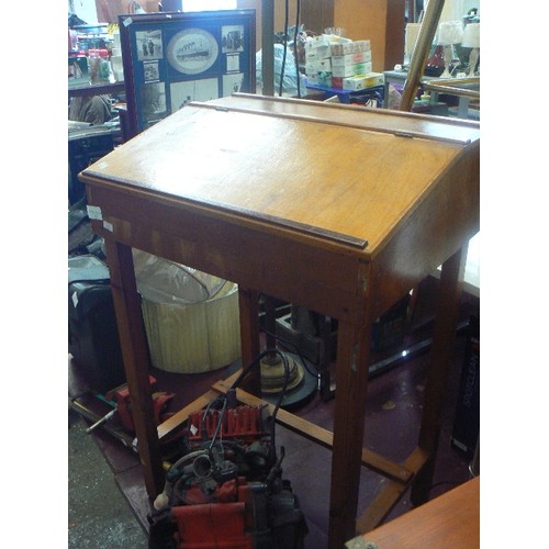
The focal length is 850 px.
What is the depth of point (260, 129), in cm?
199.7
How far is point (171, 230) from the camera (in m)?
1.875
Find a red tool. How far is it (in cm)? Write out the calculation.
Pixel: (126, 404)
Edge pixels: (105, 396), (168, 405)
Size in pixels = √((168 - 105)² + (405 - 396)²) = 64 px
Physical size ≈ 19.2 cm
Depth = focal length × physical size / size in pixels = 850 × 19.2 / 64 = 255.0 cm
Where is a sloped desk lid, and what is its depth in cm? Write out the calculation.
Pixel: (292, 164)
Edge pixels: (85, 170), (450, 167)
Size in pixels = √((450 - 85)² + (170 - 167)²) = 365 px
Physical size ≈ 79.6 cm
Depth = focal length × physical size / size in pixels = 850 × 79.6 / 365 = 185.4 cm
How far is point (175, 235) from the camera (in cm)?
187.6
